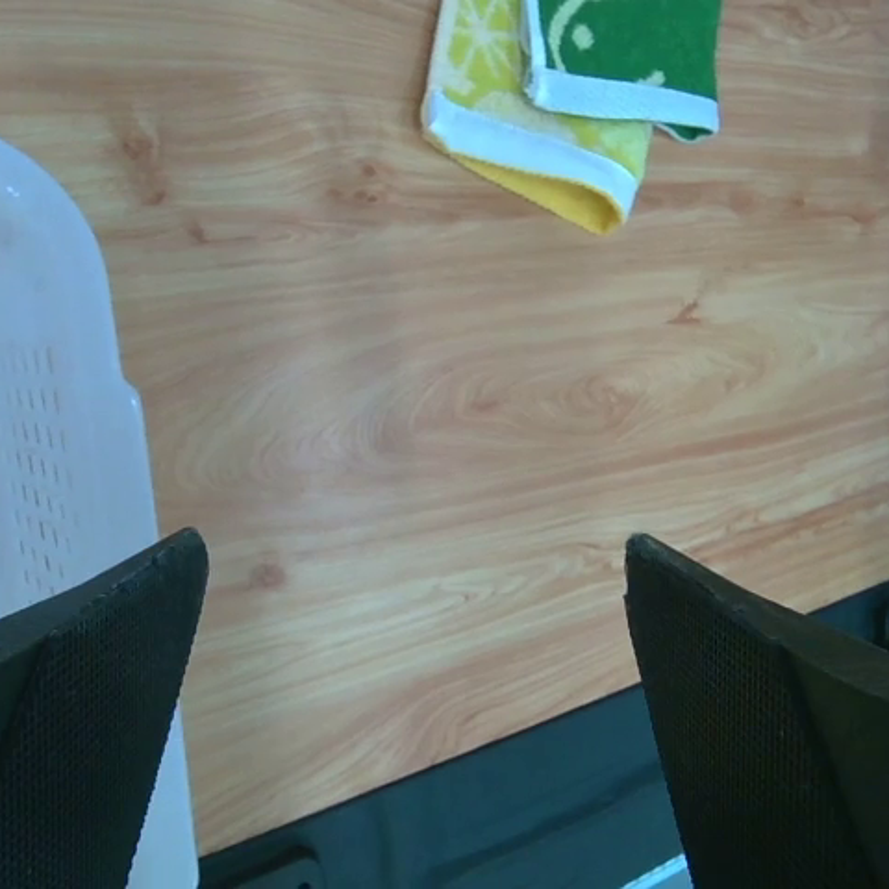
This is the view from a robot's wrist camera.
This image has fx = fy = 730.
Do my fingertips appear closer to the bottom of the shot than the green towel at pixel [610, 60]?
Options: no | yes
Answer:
yes
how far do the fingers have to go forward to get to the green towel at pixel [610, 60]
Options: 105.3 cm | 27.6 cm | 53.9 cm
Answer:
27.6 cm
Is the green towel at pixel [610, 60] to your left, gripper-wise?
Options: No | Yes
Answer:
No
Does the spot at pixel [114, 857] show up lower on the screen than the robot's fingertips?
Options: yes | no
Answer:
yes
